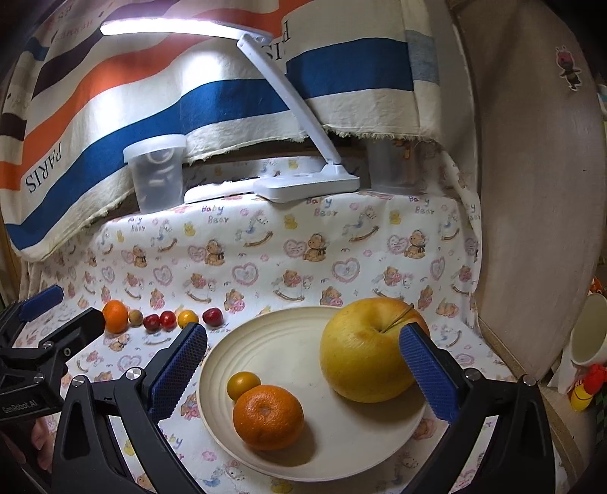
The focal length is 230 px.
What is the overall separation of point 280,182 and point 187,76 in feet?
0.76

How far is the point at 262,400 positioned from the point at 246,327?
0.11 meters

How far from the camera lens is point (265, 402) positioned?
0.13 metres

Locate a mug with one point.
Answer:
(587, 335)

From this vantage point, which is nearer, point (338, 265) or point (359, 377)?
point (359, 377)

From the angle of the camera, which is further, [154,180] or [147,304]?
[147,304]

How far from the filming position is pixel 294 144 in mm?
367

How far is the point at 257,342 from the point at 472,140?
39.9 centimetres

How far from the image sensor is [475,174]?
0.845ft

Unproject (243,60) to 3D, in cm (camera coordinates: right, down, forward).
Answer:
(-9.1, -29.6, 25.0)

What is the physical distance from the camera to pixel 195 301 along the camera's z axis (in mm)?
308

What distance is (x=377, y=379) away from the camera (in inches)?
5.22

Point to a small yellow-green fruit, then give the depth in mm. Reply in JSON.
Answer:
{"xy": [243, 383], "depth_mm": 162}

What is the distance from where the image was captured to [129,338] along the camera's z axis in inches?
9.35

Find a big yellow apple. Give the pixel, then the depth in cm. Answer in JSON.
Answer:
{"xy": [363, 350], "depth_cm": 14.0}

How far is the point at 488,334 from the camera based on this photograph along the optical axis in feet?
0.76

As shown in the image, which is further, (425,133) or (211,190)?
(211,190)

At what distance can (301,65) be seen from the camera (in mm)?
213

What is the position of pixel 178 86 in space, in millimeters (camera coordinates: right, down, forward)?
(-195, -263, 251)

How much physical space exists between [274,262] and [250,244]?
0.04 m

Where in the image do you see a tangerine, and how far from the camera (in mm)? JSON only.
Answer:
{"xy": [269, 417], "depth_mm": 121}

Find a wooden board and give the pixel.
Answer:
(532, 190)

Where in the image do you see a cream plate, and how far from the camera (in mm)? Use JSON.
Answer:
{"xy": [291, 342], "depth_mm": 242}
